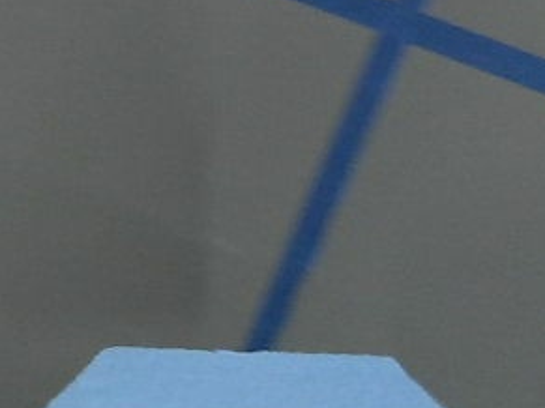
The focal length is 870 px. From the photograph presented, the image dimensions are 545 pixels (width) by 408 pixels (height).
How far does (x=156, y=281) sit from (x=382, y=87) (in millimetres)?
91

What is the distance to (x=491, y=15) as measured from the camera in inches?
10.67

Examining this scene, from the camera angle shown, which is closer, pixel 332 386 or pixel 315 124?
pixel 332 386

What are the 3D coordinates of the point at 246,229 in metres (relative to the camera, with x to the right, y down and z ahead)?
(-0.008, 0.008, 0.266)

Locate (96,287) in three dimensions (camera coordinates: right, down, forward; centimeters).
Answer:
(-5.3, 2.5, 26.2)

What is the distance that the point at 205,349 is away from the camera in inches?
10.45

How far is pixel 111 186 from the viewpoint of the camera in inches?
10.29

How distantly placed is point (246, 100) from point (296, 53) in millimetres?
21

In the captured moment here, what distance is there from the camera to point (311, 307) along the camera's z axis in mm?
268

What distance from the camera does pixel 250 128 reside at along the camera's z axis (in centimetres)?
26.5

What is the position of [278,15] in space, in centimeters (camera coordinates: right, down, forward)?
(0.2, -5.8, 26.5)

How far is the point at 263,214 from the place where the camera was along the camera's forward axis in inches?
10.48

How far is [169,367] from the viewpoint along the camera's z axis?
0.161 m

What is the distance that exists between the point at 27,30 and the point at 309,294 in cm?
11.8

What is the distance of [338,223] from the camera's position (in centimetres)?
26.8

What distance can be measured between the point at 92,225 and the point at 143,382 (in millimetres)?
118

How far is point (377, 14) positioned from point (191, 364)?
0.470 ft

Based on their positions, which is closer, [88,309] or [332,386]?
[332,386]

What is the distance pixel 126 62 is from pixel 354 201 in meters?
0.081

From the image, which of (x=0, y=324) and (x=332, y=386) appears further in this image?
(x=0, y=324)

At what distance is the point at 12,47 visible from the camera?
25.7 centimetres
